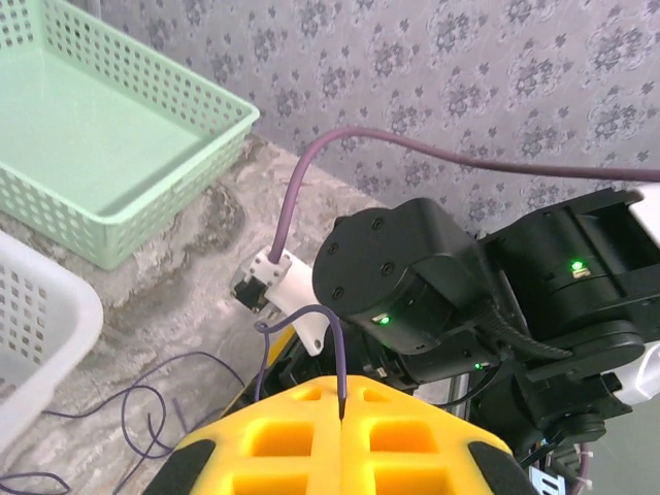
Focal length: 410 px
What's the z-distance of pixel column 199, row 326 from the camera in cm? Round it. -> 38
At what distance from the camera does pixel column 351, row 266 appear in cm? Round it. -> 19
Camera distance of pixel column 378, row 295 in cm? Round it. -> 17
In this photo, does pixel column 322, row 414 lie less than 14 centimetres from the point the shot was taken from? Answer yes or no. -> Yes
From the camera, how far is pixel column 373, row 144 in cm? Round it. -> 63
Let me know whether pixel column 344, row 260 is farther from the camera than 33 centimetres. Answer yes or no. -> No
